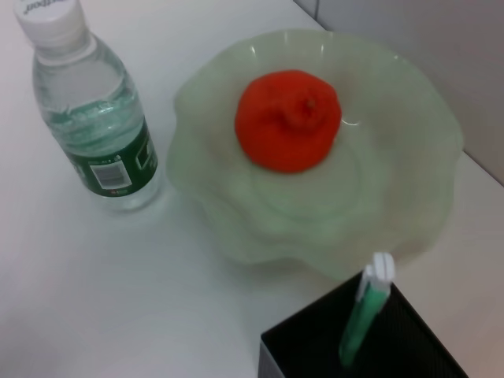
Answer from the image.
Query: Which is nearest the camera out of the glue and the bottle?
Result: the glue
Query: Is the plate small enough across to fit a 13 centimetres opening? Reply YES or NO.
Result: NO
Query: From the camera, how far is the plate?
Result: 37.7 centimetres
